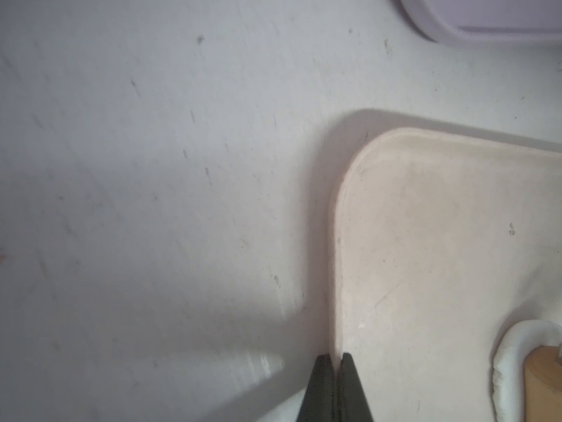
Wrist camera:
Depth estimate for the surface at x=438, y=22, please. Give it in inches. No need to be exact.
3 inches.
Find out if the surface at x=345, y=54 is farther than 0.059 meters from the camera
Yes.
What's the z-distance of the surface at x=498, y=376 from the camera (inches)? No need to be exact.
6 inches.
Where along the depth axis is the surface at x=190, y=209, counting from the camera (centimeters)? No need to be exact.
8 centimeters.
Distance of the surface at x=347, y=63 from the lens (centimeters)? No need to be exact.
8 centimeters.
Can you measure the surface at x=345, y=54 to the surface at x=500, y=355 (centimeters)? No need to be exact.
20 centimeters.
